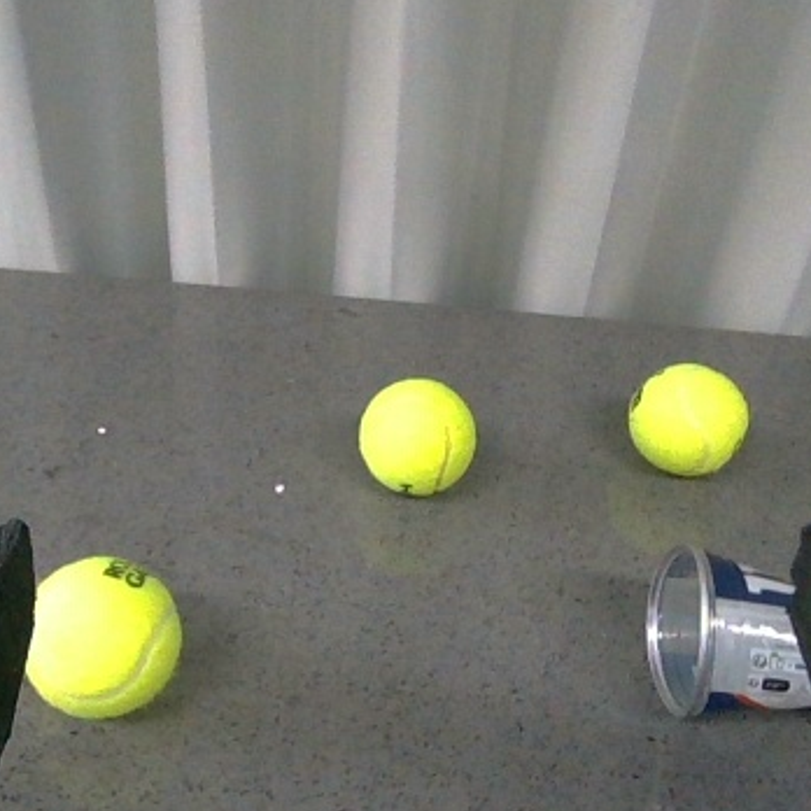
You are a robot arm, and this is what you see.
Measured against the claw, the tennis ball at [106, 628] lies left.
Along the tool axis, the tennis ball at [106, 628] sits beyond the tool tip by 0.199 m.
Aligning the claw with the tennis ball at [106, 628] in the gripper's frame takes 0.096 m to the left and 0.213 m down.
